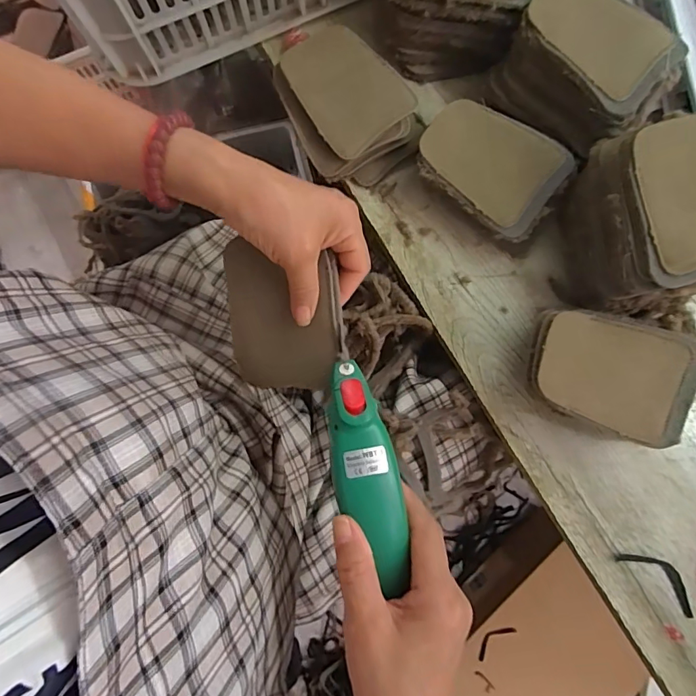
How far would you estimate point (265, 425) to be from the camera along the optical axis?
37.1cm

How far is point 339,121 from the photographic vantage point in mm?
397

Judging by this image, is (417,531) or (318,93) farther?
(318,93)

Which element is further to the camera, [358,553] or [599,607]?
[599,607]

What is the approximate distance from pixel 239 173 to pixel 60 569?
0.21 m

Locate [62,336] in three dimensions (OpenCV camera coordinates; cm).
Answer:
(-14.7, -0.7, 24.1)

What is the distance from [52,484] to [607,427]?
0.38 meters

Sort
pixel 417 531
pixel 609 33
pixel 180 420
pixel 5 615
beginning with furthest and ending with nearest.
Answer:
1. pixel 609 33
2. pixel 417 531
3. pixel 180 420
4. pixel 5 615

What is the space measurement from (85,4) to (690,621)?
0.72 m

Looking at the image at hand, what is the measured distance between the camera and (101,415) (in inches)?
8.43

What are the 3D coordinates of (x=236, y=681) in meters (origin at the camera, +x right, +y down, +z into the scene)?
(-0.055, 0.163, 0.246)

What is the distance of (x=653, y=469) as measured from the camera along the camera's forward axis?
43.5 centimetres

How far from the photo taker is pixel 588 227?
0.40 m

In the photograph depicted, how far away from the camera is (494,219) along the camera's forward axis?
0.41 meters

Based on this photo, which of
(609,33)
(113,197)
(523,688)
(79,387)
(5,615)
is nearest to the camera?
(5,615)

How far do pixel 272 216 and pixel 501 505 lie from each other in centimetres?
87.1

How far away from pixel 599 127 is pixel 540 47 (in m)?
0.09

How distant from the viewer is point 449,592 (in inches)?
10.65

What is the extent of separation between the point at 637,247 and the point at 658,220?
2.4 centimetres

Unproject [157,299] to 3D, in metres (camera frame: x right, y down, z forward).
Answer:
(-0.177, -0.047, 0.429)

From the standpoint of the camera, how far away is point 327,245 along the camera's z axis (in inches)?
12.02

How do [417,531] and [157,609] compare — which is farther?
[417,531]

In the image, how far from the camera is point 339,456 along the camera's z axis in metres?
0.29
